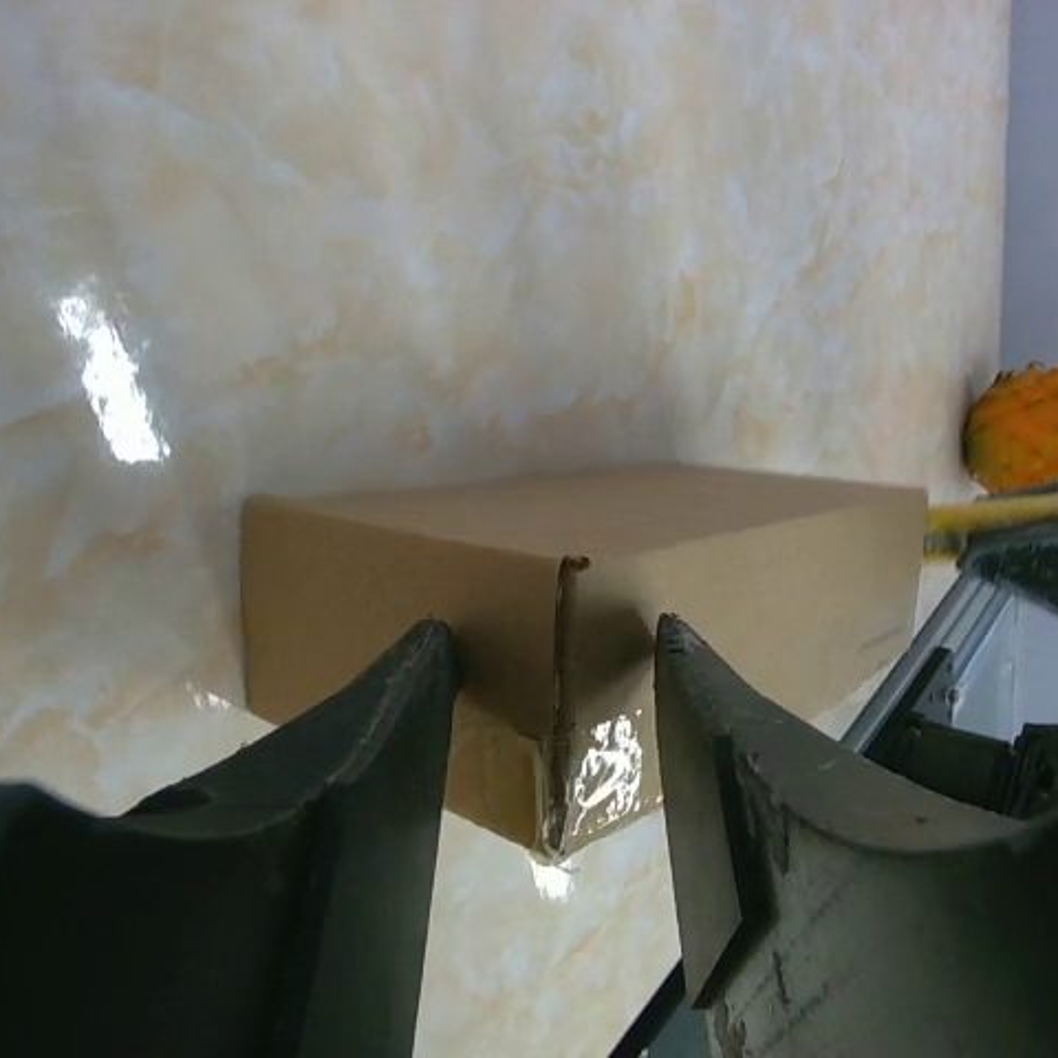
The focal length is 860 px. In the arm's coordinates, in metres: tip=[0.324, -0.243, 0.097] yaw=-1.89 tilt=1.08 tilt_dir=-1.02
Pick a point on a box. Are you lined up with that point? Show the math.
Box: pixel (552, 574)
Spot straight below the gripper: (552, 641)
Offset right in the picture ≈ -0.011 m
Offset up in the picture ≈ 0.014 m
Picture right, in the arm's axes = (cos(yaw), sin(yaw)) = (cos(-1.89), sin(-1.89)) = (-0.314, -0.949)
Picture up, in the arm's axes = (-sin(yaw), cos(yaw)) = (0.949, -0.314)
Move = offset right × picture right + offset up × picture up = -0.011 × (-0.314, -0.949) + 0.014 × (0.949, -0.314) = (0.017, 0.006) m
Goal = tip + move = (0.324, -0.243) + (0.017, 0.006) = (0.341, -0.237) m
Distance to move = √(0.017² + 0.006²) = 0.018 m
Lined up (within 0.02 m)? 0.018 < 0.02, so yes
